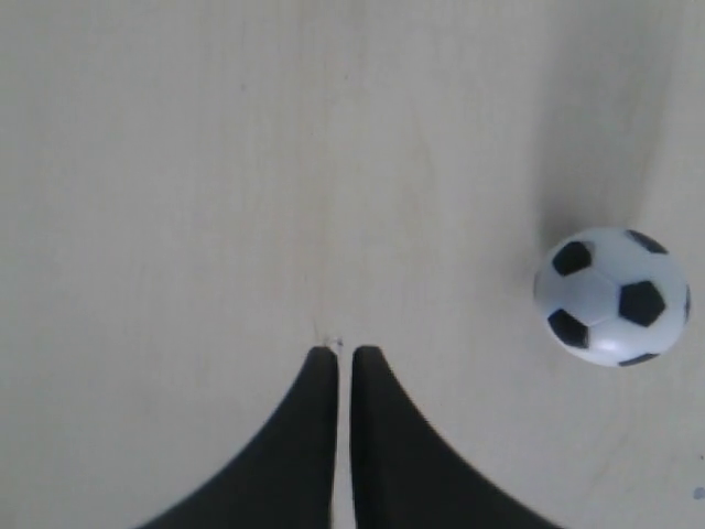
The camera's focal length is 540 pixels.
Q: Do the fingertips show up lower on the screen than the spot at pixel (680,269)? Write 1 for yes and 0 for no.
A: 1
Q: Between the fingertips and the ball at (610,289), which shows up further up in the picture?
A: the ball at (610,289)
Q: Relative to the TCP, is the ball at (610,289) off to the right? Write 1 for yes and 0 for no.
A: 1
